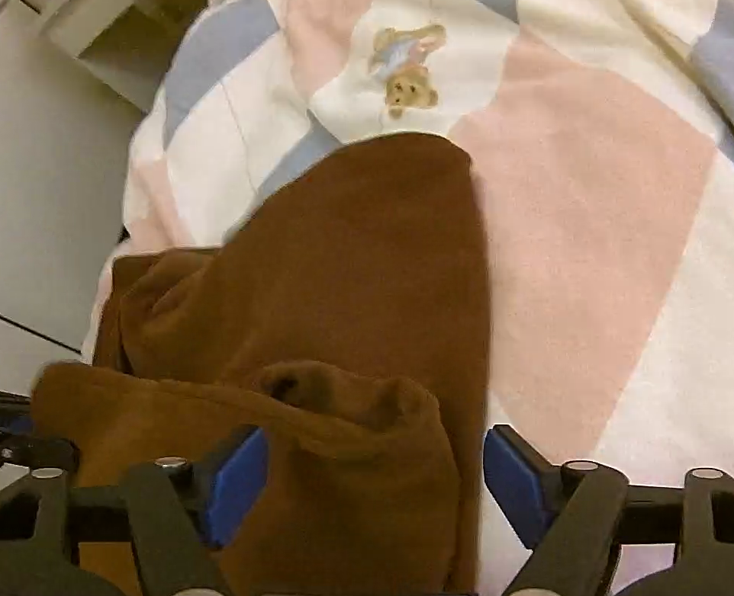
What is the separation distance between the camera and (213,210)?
13.59 inches

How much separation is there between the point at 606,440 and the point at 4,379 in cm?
120.1

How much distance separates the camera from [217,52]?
1.438 feet

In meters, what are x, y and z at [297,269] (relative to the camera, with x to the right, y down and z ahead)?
(-0.028, -0.012, 0.233)

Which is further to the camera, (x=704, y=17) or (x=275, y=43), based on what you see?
(x=275, y=43)

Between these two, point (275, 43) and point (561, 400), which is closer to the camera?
point (561, 400)

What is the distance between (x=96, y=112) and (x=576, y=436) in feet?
4.892

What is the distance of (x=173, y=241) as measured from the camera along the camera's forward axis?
1.145ft

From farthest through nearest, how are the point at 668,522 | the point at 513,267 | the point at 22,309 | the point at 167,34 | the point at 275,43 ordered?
the point at 167,34
the point at 22,309
the point at 275,43
the point at 513,267
the point at 668,522

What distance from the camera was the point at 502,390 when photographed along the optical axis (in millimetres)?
191

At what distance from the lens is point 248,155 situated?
14.09 inches

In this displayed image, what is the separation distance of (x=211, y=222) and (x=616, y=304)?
243 mm

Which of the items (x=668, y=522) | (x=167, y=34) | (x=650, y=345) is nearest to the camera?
(x=668, y=522)

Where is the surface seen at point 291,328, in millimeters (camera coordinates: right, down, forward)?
(-30, 12, 223)

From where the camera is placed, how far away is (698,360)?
16.2cm

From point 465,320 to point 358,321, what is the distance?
4.0cm

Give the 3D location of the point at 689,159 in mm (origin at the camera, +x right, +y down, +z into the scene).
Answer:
(122, -53, 188)

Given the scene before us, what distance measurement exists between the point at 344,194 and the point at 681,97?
15.0 cm

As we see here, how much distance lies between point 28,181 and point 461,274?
1284 millimetres

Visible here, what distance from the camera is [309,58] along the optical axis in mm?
367

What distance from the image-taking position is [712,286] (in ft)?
0.552

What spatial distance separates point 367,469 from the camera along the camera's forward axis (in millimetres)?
157

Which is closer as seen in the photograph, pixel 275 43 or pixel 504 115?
pixel 504 115
